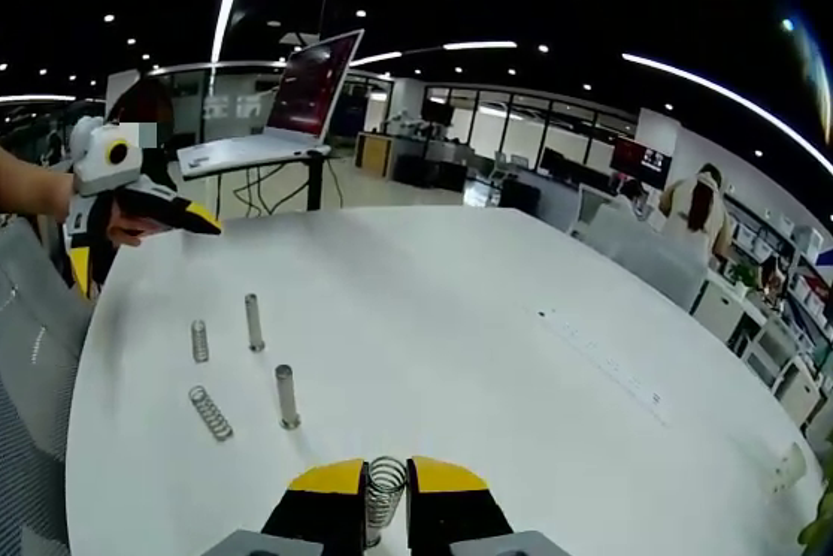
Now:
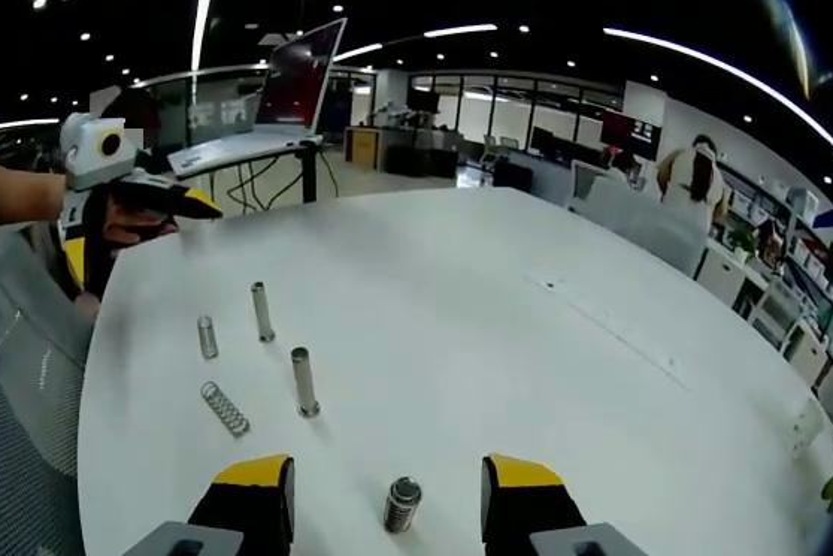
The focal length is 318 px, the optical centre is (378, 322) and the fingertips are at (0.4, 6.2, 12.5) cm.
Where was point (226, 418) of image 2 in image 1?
[211, 422]
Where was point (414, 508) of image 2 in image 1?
[382, 528]
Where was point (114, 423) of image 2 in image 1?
[105, 417]
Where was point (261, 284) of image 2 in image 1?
[255, 296]
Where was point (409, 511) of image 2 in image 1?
[378, 530]
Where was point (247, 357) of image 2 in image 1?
[236, 365]
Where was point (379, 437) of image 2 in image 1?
[355, 453]
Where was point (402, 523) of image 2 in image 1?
[373, 538]
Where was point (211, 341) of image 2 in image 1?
[203, 345]
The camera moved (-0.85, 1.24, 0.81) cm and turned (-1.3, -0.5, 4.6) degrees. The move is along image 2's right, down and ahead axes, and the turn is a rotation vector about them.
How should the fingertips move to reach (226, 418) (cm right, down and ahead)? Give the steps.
In image 1: (211, 422)
Lens distortion: too large to triangulate
Depth ≈ 20.6 cm
Right of the camera ≈ -11.1 cm
Down from the camera ≈ 7.0 cm
Offset = (right, down, depth) − fingertips = (-11.1, 7.0, 20.6) − (0.4, 6.2, 12.5) = (-11.5, 0.8, 8.1) cm
If I closed now, would that point be between the fingertips? no
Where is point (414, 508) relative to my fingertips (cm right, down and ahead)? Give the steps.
In image 1: (382, 528)
Lens distortion: too large to triangulate
Depth ≈ 13.7 cm
Right of the camera ≈ 1.8 cm
Down from the camera ≈ 9.2 cm
Offset = (right, down, depth) − fingertips = (1.8, 9.2, 13.7) − (0.4, 6.2, 12.5) = (1.4, 3.0, 1.2) cm
If I closed now, would that point be between the fingertips? no
